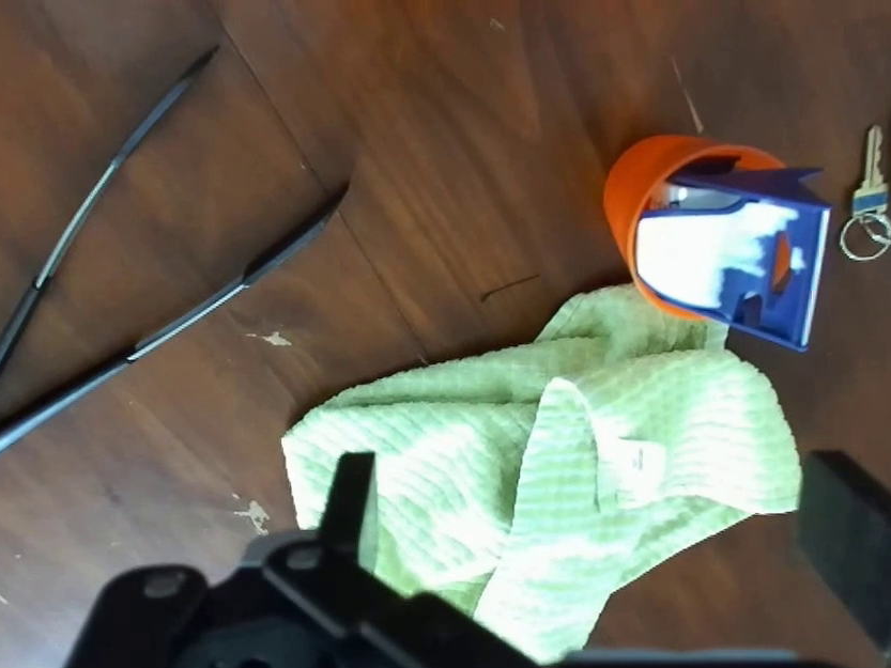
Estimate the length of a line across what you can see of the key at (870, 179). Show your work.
Actual size ≈ 4.4 cm
Edge pixels: (870, 128), (870, 213)
Size in pixels = 213 − 128 = 85 px
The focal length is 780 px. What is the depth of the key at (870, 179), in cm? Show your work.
Depth = focal length × actual size ÷ size in pixels = 780 × 4.4 ÷ 85 = 40.4 cm
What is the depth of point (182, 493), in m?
0.477
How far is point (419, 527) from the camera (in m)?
0.454
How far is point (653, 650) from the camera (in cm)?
58.6
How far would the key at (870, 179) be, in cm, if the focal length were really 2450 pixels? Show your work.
Depth = focal length × actual size ÷ size in pixels = 2450 × 4.4 ÷ 85 = 126.8 cm
